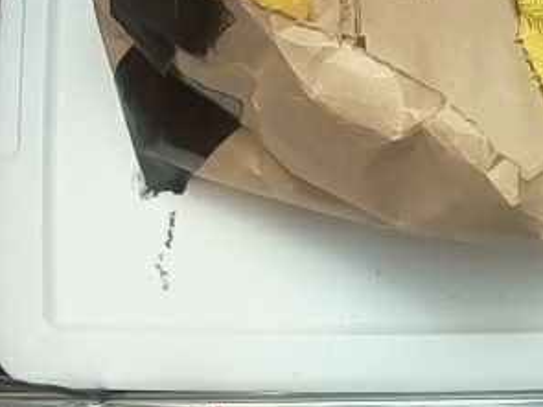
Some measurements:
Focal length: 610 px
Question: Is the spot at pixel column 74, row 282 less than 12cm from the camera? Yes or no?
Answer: no

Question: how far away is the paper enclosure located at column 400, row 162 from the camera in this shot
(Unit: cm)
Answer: 18.2cm

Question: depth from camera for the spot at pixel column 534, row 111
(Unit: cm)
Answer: 26.9cm

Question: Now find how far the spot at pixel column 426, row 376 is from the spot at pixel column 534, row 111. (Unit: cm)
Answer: 13.1cm

